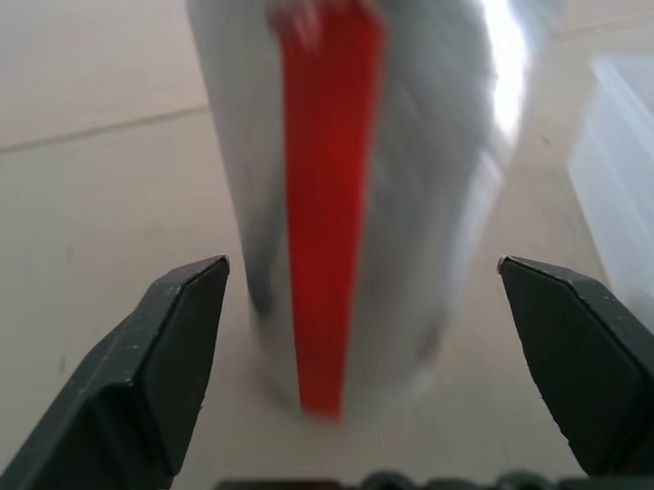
which of pixel (437, 414) and pixel (576, 283) does the camera see from farther away
Reply in plain English.
Answer: It's pixel (437, 414).
What is the depth value of pixel (178, 455)? Reply in plain English.
Answer: Depth: 6.6 cm.
Can you tell me which is farther away, pixel (594, 217) or pixel (145, 328)? Reply in plain English.
Answer: Pixel (594, 217) sits farther back.
How far would I have to move to get from pixel (576, 283) to pixel (437, 414) in a straight line? Reply in plain English.
Answer: 4.8 cm or so.
Report the point-to-point distance between pixel (57, 408) and pixel (594, 217). Reply in plain English.
Answer: ~18.2 cm
Depth of pixel (146, 357) from the viewer? Reply in plain English.
Answer: I'd say 6.0 cm.
Determine the distance from pixel (146, 357) to pixel (145, 328). Reply in plain English.
Answer: roughly 0.6 cm
